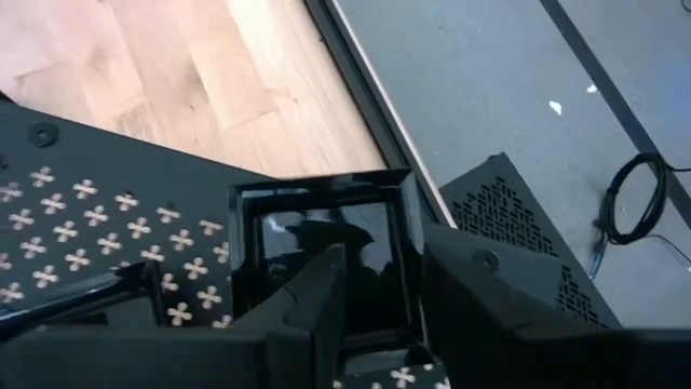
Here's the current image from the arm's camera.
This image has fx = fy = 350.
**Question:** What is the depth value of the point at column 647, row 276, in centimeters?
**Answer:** 117.1 cm

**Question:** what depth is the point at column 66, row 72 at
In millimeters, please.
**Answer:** 293 mm

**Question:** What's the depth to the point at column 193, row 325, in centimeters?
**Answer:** 11.6 cm

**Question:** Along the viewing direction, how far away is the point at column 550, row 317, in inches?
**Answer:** 2.5 in

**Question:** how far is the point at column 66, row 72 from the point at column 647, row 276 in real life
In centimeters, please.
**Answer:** 156.1 cm

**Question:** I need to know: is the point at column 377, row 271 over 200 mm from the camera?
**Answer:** no

